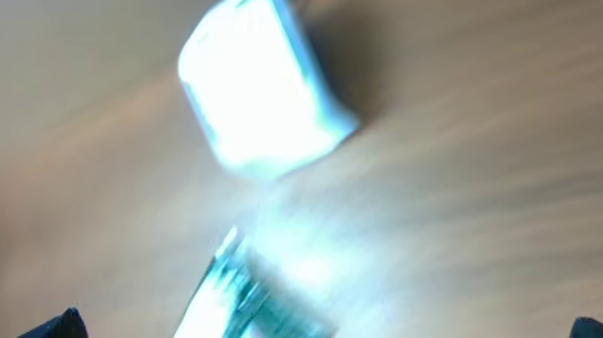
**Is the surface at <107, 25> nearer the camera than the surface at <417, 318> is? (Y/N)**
N

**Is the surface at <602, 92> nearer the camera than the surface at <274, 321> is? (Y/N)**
Y

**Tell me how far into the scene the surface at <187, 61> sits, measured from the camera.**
41.2 cm

